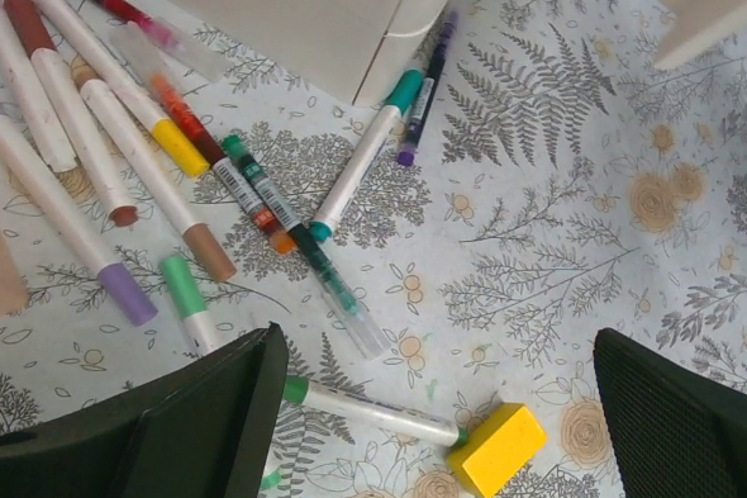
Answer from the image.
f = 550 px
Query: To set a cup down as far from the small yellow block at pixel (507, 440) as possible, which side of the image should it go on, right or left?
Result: Left
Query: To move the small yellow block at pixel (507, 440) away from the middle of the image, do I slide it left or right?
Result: Right
